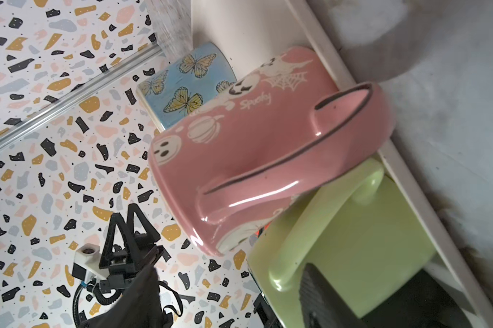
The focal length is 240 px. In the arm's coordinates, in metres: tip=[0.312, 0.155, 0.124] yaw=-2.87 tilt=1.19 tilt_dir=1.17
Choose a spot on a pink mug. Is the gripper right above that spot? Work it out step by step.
Pink mug: pixel (281, 134)
Spot straight below the gripper: (433, 127)
Gap right in the picture ≈ -0.036 m
Gap up in the picture ≈ -0.015 m
Picture right, in the arm's axes = (cos(yaw), sin(yaw)) = (cos(-2.87), sin(-2.87)) = (-0.963, -0.268)
Picture up, in the arm's axes = (-sin(yaw), cos(yaw)) = (0.268, -0.963)
Move = gap right × picture right + gap up × picture up = -0.036 × (-0.963, -0.268) + (-0.015) × (0.268, -0.963) = (0.031, 0.024) m
New position = tip + move = (0.312, 0.155) + (0.031, 0.024) = (0.343, 0.179) m
Distance to move = √(0.031² + 0.024²) = 0.039 m
Lined up (within 0.02 m)? 0.039 ≥ 0.02, so no
